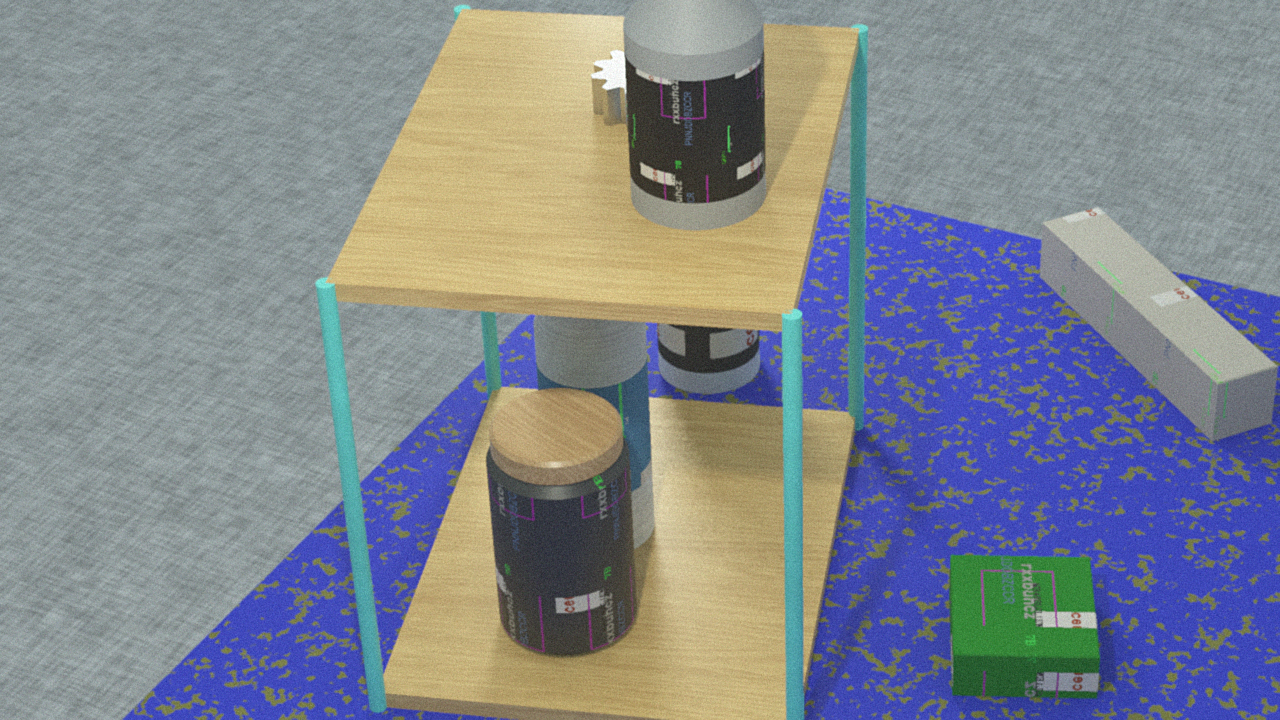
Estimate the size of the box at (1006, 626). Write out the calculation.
Real size ≈ 7.5 cm
Edge pixels: (950, 625), (1096, 628)
Size in pixels = √((1096 − 950)² + (628 − 625)²) = 146 px
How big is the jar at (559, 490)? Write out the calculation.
Real size ≈ 14.1 cm
Edge pixels: (554, 388), (567, 654)
Size in pixels = √((567 − 554)² + (654 − 388)²) = 266 px
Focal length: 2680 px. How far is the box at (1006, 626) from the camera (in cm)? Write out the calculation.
Distance from the camera = focal length × real size ÷ size in pixels = 2680 × 7.5 ÷ 146 = 137.7 cm
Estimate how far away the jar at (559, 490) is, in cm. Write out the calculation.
Distance from the camera = focal length × real size ÷ size in pixels = 2680 × 14.1 ÷ 266 = 142.1 cm
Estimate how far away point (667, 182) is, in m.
1.268
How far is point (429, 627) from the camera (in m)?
1.440
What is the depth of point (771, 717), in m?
1.371
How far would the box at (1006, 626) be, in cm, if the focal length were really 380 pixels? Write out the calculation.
Distance from the camera = focal length × real size ÷ size in pixels = 380 × 7.5 ÷ 146 = 19.5 cm
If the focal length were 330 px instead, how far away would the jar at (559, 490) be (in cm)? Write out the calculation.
Distance from the camera = focal length × real size ÷ size in pixels = 330 × 14.1 ÷ 266 = 17.5 cm
